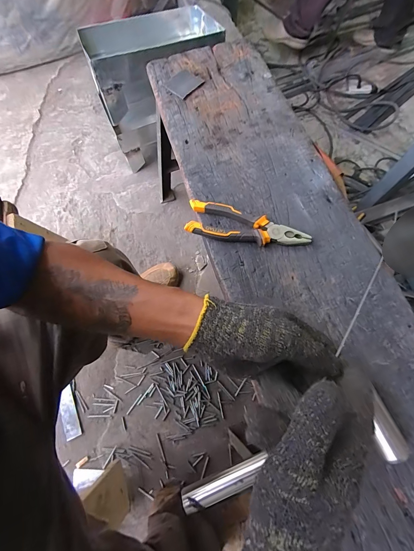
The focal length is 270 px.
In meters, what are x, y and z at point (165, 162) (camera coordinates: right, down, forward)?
(-0.123, -0.334, 0.768)

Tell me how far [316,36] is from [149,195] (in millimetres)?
1508

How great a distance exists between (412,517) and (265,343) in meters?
0.294

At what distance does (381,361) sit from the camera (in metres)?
0.374

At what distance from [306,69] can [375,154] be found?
637 millimetres

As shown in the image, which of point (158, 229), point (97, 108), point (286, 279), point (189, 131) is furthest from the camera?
point (97, 108)

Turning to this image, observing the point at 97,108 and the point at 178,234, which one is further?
the point at 97,108

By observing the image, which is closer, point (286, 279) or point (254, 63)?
point (286, 279)

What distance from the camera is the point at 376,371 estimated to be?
1.216 feet

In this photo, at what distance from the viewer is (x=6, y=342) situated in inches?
13.26

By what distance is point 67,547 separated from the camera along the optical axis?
30.1 cm

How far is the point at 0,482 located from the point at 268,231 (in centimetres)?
46.1

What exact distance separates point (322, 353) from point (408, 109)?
5.632 feet

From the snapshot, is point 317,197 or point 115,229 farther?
point 115,229

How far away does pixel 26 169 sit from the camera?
972 mm

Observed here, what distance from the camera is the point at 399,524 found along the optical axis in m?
0.326

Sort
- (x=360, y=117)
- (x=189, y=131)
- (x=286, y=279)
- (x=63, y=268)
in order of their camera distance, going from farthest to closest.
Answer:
(x=360, y=117), (x=189, y=131), (x=286, y=279), (x=63, y=268)

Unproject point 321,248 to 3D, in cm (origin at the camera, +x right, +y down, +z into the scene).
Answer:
(17.9, -4.5, 42.2)

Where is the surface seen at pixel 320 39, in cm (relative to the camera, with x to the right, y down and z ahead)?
(66.0, -138.3, 149.4)

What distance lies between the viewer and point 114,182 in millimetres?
945

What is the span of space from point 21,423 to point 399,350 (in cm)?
50.0

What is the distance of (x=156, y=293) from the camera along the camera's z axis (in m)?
0.276

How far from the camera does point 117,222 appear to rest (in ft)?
2.954
